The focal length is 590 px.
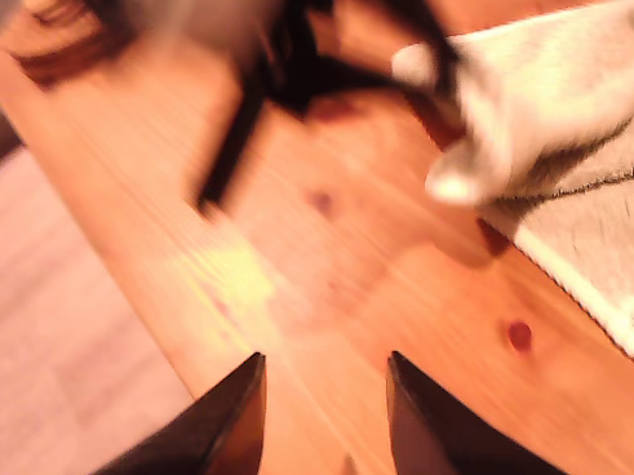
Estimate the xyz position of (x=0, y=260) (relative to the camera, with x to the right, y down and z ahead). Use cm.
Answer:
(-95.5, 6.9, 178.2)

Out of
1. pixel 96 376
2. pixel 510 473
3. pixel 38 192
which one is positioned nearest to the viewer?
pixel 510 473

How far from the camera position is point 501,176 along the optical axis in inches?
9.95

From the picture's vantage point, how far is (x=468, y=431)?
94 mm

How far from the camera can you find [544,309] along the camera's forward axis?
31.0 cm

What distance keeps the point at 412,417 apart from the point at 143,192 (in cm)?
40.8

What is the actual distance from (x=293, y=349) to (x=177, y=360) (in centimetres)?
7.8

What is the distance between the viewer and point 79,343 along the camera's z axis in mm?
1482

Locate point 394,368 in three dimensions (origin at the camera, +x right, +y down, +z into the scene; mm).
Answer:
(16, 27, 122)

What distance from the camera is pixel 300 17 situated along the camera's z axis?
0.661 ft

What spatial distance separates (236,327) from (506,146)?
200 mm

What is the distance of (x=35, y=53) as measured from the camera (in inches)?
24.82

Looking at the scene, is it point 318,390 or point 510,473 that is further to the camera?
point 318,390

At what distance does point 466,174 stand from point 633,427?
0.136 meters

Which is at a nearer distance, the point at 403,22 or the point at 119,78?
the point at 403,22

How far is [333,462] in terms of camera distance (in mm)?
298

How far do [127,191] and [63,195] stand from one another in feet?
0.222

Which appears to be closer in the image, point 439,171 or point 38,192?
point 439,171

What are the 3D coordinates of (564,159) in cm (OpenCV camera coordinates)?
(14.0, -4.4, 33.5)

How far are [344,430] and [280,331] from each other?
75mm

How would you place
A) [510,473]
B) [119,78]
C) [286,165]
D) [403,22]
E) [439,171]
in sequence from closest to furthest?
1. [510,473]
2. [403,22]
3. [439,171]
4. [286,165]
5. [119,78]

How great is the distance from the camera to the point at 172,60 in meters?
0.582

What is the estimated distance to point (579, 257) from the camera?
0.321m
